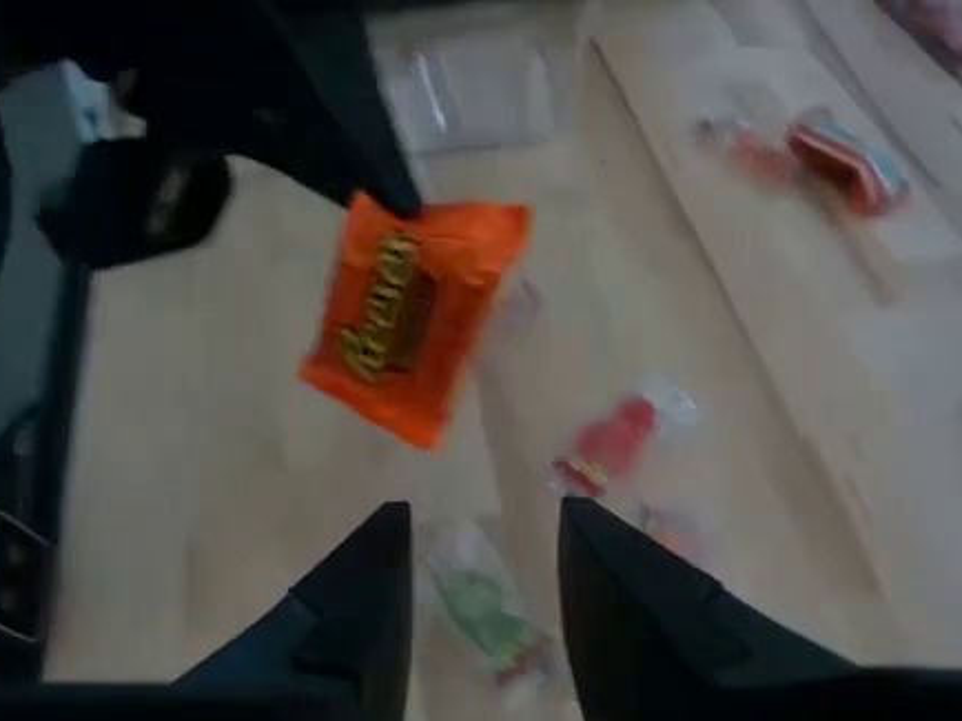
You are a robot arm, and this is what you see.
Give the depth of the orange wrapper seen at (422, 267) relative to the camera.
[1] 7.5 inches [2] 33.7 inches [3] 15.9 inches [4] 71.3 inches
[1] 7.5 inches

how wide would u say the orange wrapper seen at (422, 267) is
[1] 1.7 inches [2] 0.9 inches
[1] 1.7 inches

How long is the orange wrapper seen at (422, 267) please?
[1] 4.4 inches [2] 2.5 inches
[2] 2.5 inches

